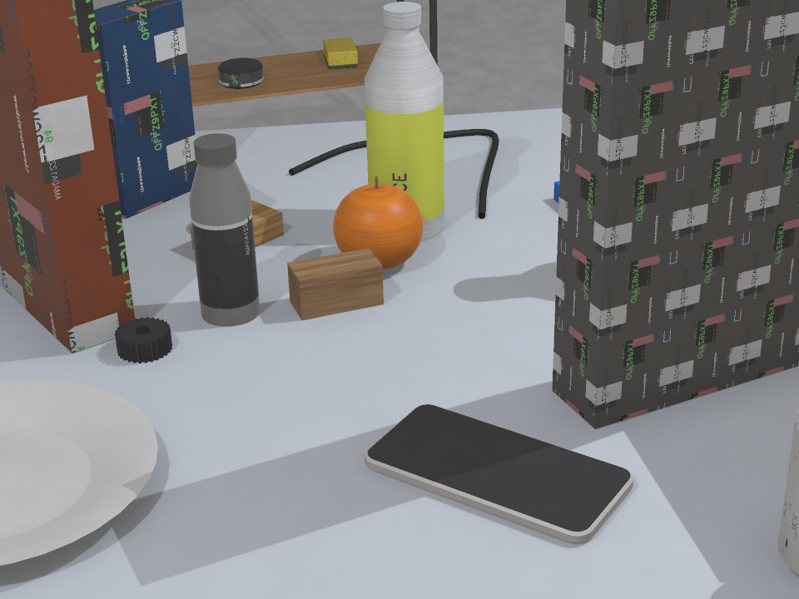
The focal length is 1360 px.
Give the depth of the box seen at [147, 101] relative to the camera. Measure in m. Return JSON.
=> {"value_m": 1.170}
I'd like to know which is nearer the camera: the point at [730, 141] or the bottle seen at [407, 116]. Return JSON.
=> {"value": "point at [730, 141]"}
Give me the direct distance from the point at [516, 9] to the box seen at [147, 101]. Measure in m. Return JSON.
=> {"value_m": 2.767}
